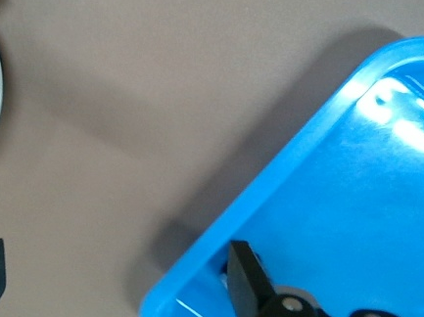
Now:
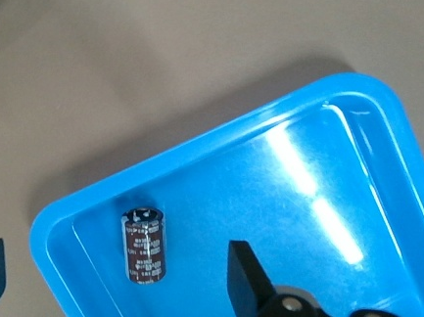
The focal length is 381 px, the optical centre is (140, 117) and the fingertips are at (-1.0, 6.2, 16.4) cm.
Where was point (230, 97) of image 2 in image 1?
[274, 113]
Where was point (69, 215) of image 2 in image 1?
[172, 294]
